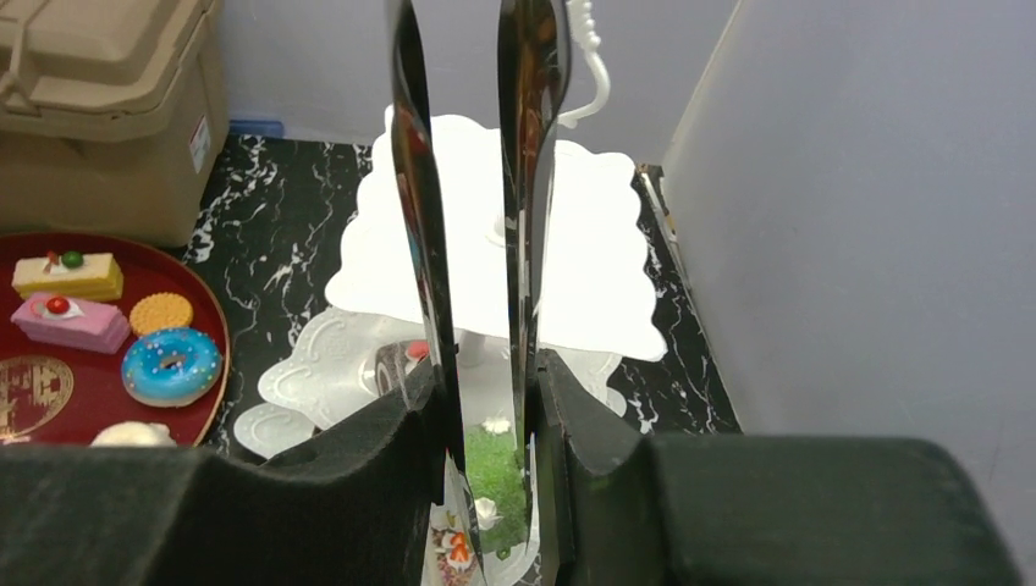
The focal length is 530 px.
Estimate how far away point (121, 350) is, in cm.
43.9
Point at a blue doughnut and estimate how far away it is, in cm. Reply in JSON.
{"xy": [174, 360], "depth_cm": 42.0}
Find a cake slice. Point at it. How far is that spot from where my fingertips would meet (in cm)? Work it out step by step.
Where the fingertips would meet: at (491, 361), depth ≈ 14.9 cm
Cake slice: at (59, 320), depth ≈ 40.8 cm
Ahead = object depth − fingertip depth = 40.8 − 14.9 = 25.9 cm
Right of the fingertips ≈ -35.1 cm
Down from the fingertips ≈ 0.0 cm
Straight-line distance = √(ahead² + right² + down²) = √(25.9² + (-35.1)² + 0.0²) = 43.6 cm
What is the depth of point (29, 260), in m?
0.435
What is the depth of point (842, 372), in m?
0.452
